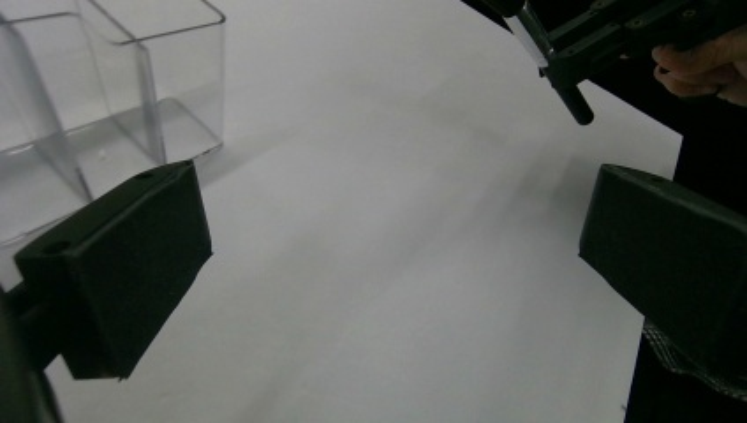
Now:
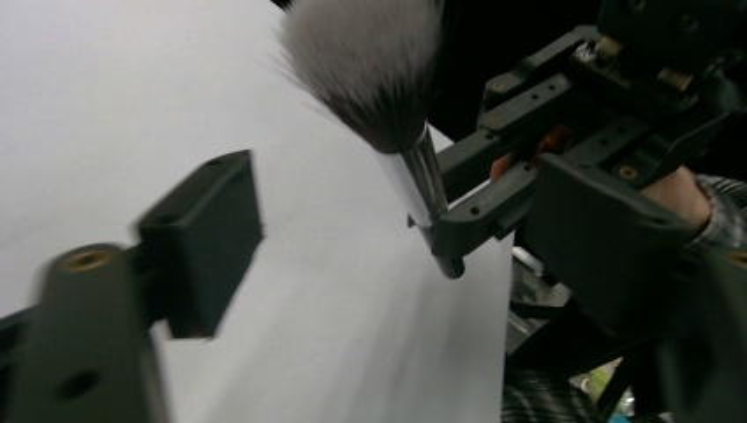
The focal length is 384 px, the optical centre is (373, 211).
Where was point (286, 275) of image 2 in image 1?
[448, 181]
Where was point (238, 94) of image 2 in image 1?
[404, 52]
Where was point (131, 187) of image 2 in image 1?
[339, 115]
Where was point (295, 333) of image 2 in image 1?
[457, 220]
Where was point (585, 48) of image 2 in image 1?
moved
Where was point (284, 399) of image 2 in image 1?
[451, 259]
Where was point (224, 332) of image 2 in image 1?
[407, 210]
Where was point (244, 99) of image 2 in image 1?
[408, 56]
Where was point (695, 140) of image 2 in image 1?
moved
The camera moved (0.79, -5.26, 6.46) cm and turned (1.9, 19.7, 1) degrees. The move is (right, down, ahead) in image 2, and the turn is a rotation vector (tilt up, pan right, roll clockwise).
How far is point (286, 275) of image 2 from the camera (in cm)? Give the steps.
In image 1: (448, 181)
Lens distortion: small
Without the rotation = (448, 181) rotated by (-1.9, -19.7, -1) degrees = (314, 194)
Parallax in y = 194 - 275 = -81 px
Pixels from centre = 194 - 211 = -17 px
Depth = (focal length * move down - pixels from centre * move ahead) / parallax = (384 * (-5.26) - (-17) * 6.46) / (-81) = (-2019.84 - (-109.82)) / (-81) = -1910.02 / (-81) = 23.6 cm
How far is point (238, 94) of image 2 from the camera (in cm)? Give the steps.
In image 1: (404, 52)
Lens distortion: small
Without the rotation = (404, 52) rotated by (-1.9, -19.7, -1) degrees = (267, 62)
Parallax in y = 62 - 94 = -32 px
Pixels from centre = 62 - 211 = -149 px
Depth = (focal length * move down - pixels from centre * move ahead) / parallax = (384 * (-5.26) - (-149) * 6.46) / (-32) = (-2019.84 - (-962.54)) / (-32) = -1057.3 / (-32) = 33.0 cm
